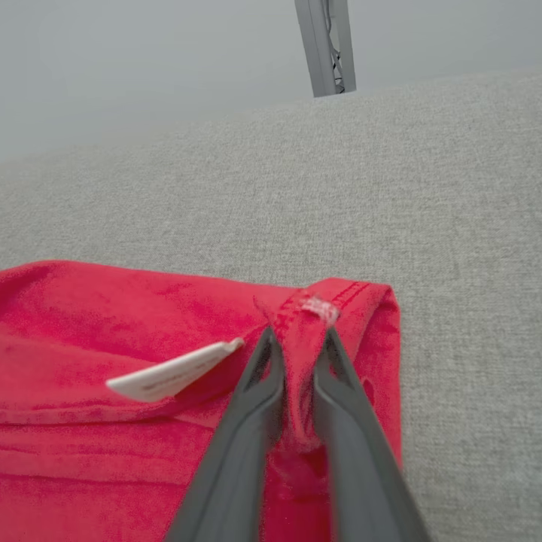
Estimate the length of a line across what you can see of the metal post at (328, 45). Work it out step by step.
Real size ~ 6.9 cm
Endpoints: (304, 49), (351, 43)
Apparent size = sqrt((351 - 304)**2 + (49 - 43)**2) = 47 px
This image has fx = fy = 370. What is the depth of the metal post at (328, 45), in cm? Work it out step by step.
Distance from the camera = focal length * real size / apparent size = 370 * 6.9 / 47 = 54.3 cm
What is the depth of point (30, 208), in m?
0.287
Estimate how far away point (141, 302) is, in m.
0.149
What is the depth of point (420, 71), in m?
0.544
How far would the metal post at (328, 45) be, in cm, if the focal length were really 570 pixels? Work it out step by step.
Distance from the camera = focal length * real size / apparent size = 570 * 6.9 / 47 = 83.7 cm
